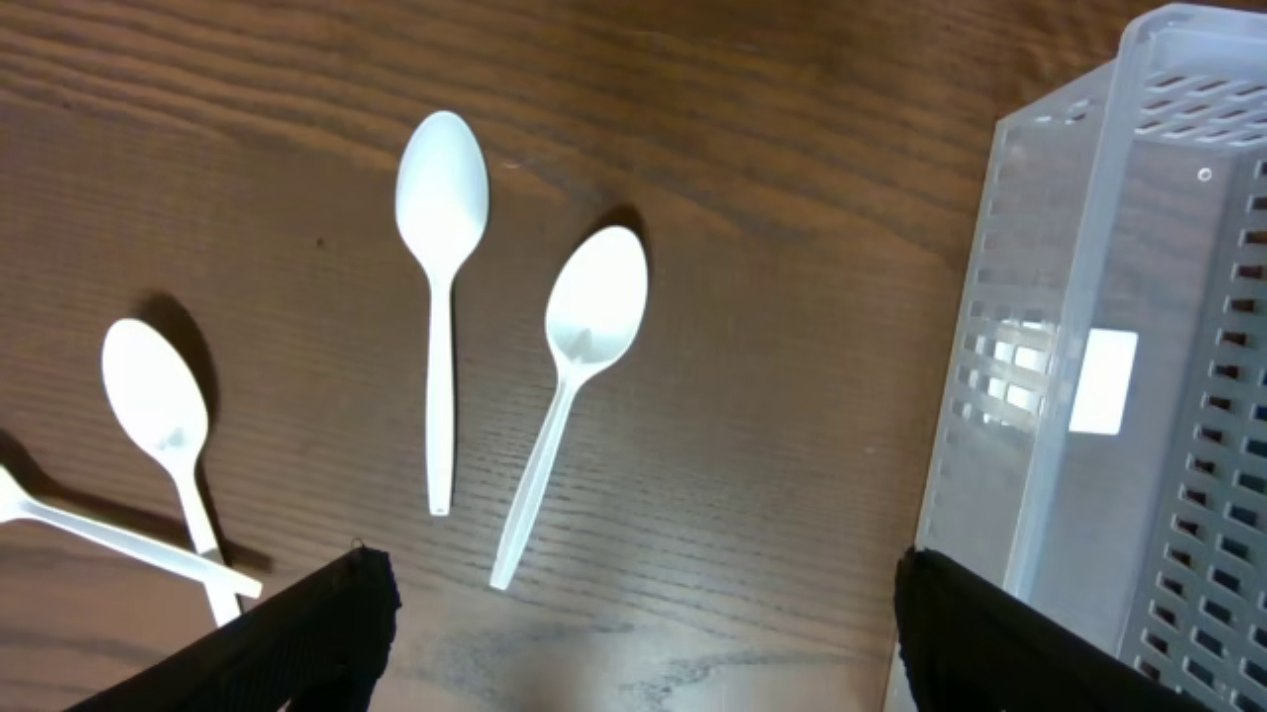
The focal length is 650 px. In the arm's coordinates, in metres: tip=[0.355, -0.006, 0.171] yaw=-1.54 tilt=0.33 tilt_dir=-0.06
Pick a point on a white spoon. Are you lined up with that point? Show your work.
White spoon: pixel (151, 386)
Spot straight below the gripper: (623, 382)
Error right in the picture ≈ -0.194 m
Error up in the picture ≈ -0.001 m
Picture right, in the arm's axes = (cos(yaw), sin(yaw)) = (cos(-1.54), sin(-1.54)) = (0.031, -1.000)
Picture up, in the arm's axes = (-sin(yaw), cos(yaw)) = (1.000, 0.031)
Move = error right × picture right + error up × picture up = -0.194 × (0.031, -1.000) + (-0.001) × (1.000, 0.031) = (-0.007, 0.194) m
Goal = tip + move = (0.355, -0.006) + (-0.007, 0.194) = (0.348, 0.188) m
Length of the move = √((-0.007)² + 0.194²) = 0.194 m
Lined up (within 0.02 m)? 0.194 ≥ 0.02, so no
